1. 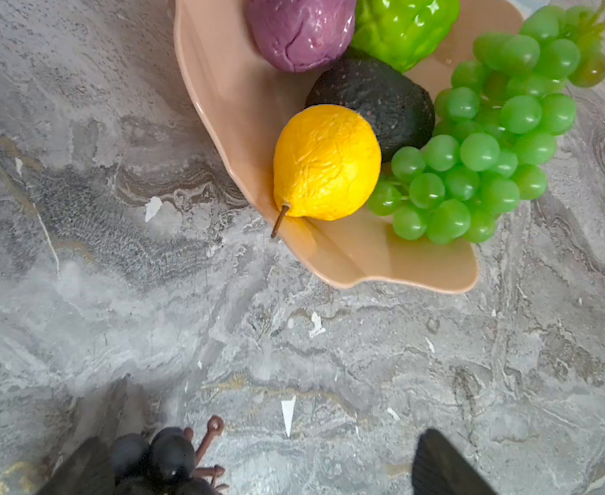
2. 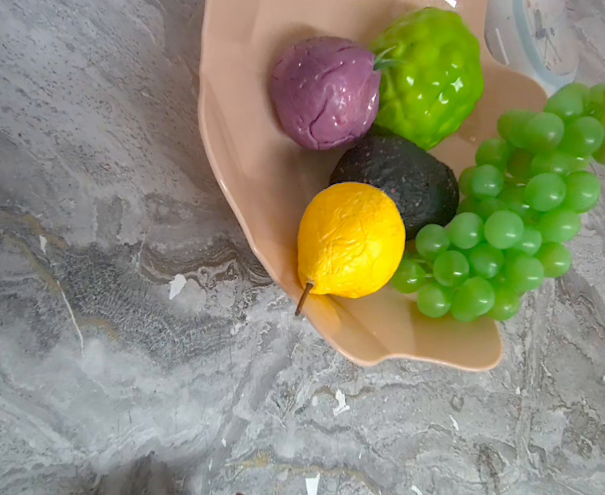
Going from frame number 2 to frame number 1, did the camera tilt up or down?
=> Down.
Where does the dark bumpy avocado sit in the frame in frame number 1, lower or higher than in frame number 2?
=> Higher.
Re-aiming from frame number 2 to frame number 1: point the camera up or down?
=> Down.
